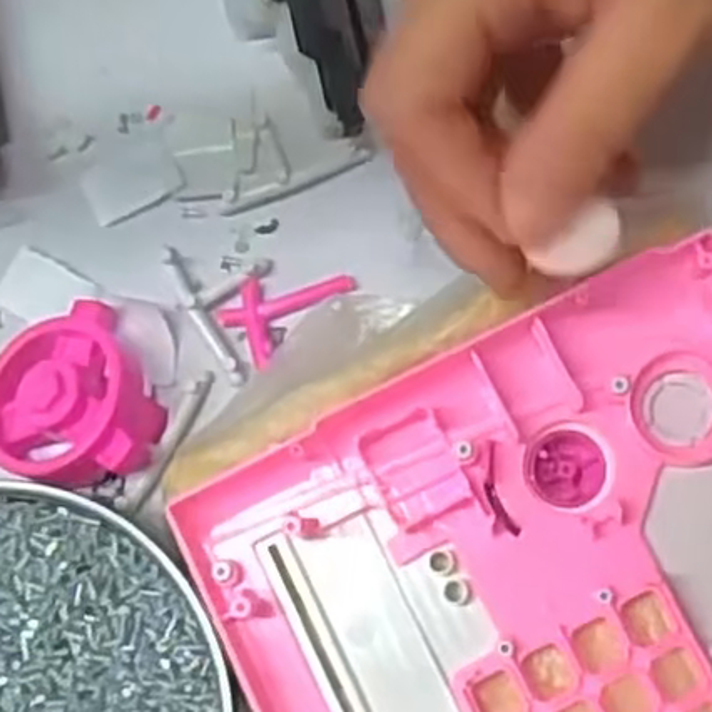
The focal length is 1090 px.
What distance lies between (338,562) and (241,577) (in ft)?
0.083

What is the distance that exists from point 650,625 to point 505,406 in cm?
6.9

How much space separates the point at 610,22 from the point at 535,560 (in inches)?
5.43

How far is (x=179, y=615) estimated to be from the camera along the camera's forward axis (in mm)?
311

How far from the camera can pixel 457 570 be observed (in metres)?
0.289

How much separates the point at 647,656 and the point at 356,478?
0.088 metres

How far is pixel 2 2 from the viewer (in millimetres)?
380

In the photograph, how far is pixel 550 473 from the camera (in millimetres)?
299

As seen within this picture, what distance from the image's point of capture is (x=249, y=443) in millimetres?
293

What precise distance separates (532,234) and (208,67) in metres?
0.164

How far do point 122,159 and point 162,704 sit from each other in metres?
0.167

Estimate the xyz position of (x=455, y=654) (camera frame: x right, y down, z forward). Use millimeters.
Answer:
(26, 78, 286)

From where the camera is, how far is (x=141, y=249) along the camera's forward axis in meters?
0.351

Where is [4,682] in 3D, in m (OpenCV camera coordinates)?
(-0.095, 0.089, 0.312)

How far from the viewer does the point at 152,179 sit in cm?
35.4

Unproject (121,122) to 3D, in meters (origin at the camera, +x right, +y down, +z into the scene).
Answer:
(-0.075, -0.076, 0.363)

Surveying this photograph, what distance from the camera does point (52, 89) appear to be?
0.369m

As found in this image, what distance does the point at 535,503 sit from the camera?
0.948 feet
